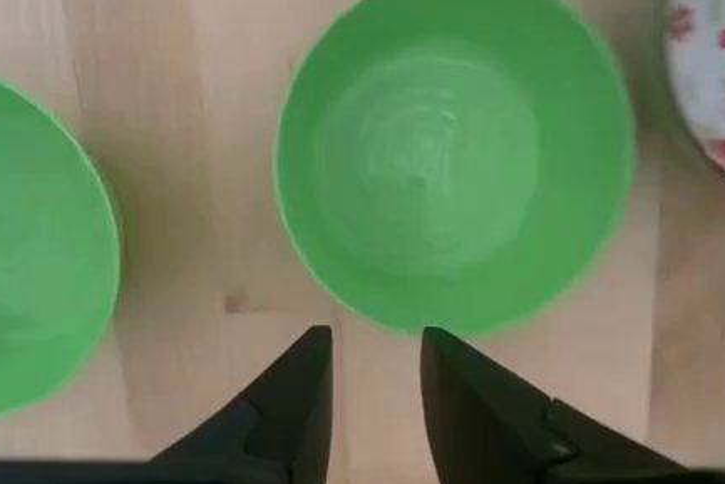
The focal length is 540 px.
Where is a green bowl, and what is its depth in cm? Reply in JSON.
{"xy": [454, 146], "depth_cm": 22.2}
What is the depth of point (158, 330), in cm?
23.0
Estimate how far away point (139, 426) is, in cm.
23.9
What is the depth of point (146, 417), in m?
0.238
